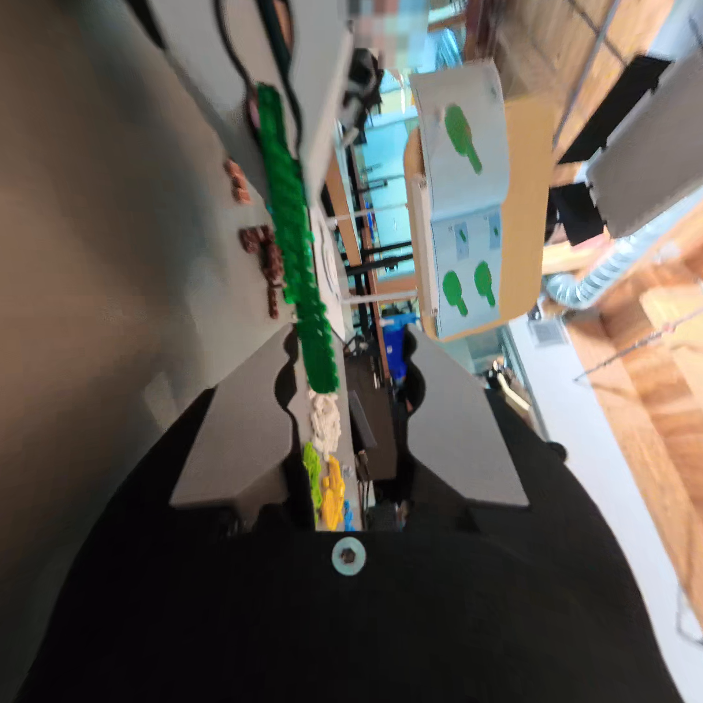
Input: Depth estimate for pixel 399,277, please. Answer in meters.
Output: About 3.051 meters
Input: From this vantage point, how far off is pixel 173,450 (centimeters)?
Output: About 7.3 centimeters
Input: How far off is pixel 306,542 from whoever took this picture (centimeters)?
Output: About 5.2 centimeters
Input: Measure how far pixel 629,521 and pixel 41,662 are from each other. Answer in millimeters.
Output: About 4529 millimeters
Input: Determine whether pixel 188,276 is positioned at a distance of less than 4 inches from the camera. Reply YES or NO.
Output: NO
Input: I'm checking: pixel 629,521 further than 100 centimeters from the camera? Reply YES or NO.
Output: YES
